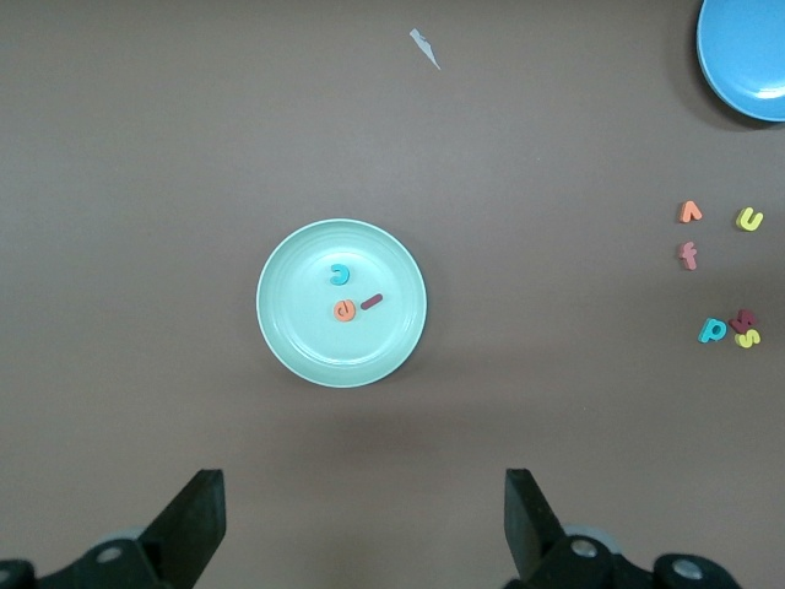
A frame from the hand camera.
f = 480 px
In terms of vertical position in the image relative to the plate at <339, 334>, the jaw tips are further down.
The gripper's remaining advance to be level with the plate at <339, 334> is 40.9 centimetres.
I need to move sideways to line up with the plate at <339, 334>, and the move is 5.9 centimetres left.
